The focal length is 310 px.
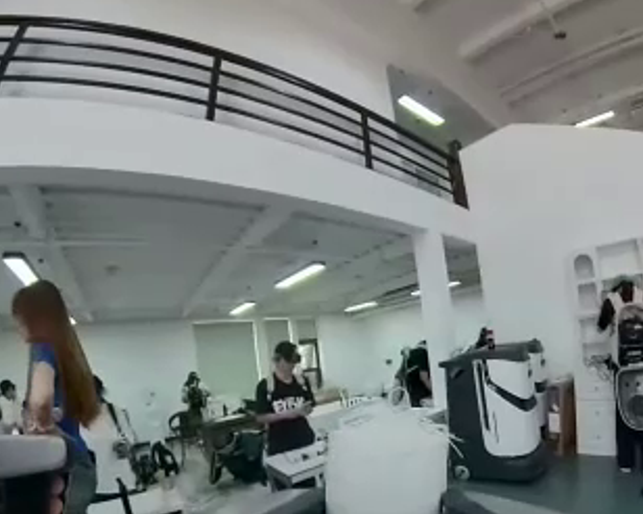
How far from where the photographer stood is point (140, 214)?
9.078ft

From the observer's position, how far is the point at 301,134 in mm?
2905

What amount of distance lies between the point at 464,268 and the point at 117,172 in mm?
5041

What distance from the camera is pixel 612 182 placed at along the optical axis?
7.418ft

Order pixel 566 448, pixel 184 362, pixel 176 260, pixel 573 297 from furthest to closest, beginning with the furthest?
pixel 184 362
pixel 176 260
pixel 573 297
pixel 566 448

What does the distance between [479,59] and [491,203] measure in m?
3.503

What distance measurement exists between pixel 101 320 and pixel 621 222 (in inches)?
310.84

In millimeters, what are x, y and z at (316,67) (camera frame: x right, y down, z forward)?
(-109, -1964, 3249)

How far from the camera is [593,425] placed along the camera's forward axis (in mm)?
1716

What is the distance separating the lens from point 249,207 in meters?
2.942

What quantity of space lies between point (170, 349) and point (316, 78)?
18.050 ft

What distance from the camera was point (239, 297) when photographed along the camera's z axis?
5.706 metres

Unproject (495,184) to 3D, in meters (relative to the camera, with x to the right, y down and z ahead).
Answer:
(1.958, -0.919, 3.373)

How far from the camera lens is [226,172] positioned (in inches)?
83.75

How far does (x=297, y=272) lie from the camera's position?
13.075 ft

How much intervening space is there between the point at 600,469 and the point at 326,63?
14.882 ft

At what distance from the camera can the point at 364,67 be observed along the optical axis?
3.671 metres

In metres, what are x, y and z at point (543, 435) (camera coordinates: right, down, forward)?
(1.907, 1.484, 1.997)

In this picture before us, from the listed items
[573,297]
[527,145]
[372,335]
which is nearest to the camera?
[573,297]

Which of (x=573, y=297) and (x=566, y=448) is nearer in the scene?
(x=566, y=448)

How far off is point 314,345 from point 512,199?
545.9cm

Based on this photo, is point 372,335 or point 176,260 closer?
point 176,260

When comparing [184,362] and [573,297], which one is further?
[184,362]
